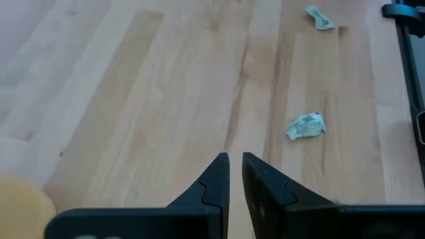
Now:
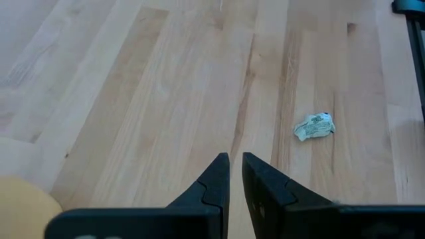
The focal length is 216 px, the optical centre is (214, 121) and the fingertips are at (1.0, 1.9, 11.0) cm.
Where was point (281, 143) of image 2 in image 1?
[272, 142]
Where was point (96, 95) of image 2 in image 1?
[92, 94]
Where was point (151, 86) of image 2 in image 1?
[146, 86]
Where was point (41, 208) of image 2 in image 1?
[35, 204]
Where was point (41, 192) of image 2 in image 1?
[36, 190]
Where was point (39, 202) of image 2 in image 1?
[33, 198]
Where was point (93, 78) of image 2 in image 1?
[89, 78]
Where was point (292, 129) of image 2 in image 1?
[283, 128]
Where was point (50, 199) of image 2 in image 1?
[45, 197]
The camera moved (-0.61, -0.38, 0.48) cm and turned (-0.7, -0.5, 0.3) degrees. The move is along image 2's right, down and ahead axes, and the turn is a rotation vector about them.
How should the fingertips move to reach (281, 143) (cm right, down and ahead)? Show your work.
Same point in image 1: (272, 142)
Lens distortion: small
Without the rotation = (272, 142) rotated by (0.7, 0.5, -0.3) degrees = (274, 139)
Shift in x = 274 - 281 = -7 px, too small to triangulate
Depth by eye: about 25.9 cm
Right of the camera = (x - centre x) * depth / focal length = (281 - 214) * 25.9 / 216 = 8.0 cm
Down from the camera = (y - centre y) * depth / focal length = (143 - 121) * 25.9 / 216 = 2.6 cm
From the fingertips = (right, down, depth) - fingertips = (8.0, 2.6, 25.9) - (1.0, 1.9, 11.0) = (7.0, 0.7, 14.9) cm
If I closed now, would that point be between the fingertips? no
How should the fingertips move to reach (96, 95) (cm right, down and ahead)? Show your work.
Same point in image 1: (92, 94)
Lens distortion: small
Without the rotation = (92, 94) rotated by (0.7, 0.5, -0.3) degrees = (94, 92)
Shift in y = 92 - 95 = -3 px, too small to triangulate
Depth by eye: about 28.5 cm
Right of the camera = (x - centre x) * depth / focal length = (96 - 214) * 28.5 / 216 = -15.6 cm
Down from the camera = (y - centre y) * depth / focal length = (95 - 121) * 28.5 / 216 = -3.4 cm
From the fingertips = (right, down, depth) - fingertips = (-15.6, -3.4, 28.5) - (1.0, 1.9, 11.0) = (-16.6, -5.3, 17.5) cm
If I closed now, would that point be between the fingertips? no
